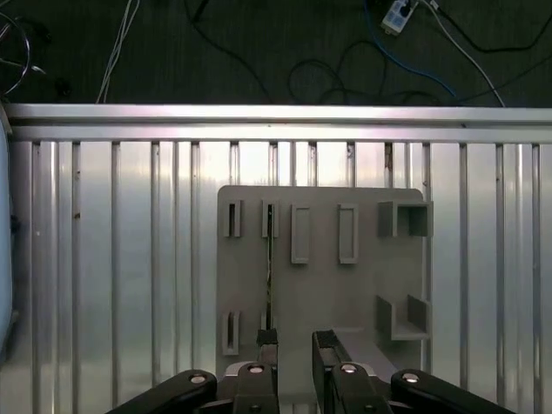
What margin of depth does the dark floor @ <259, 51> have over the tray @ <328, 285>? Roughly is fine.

86 cm

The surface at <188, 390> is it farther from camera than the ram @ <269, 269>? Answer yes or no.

no

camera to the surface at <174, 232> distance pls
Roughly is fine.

35 cm

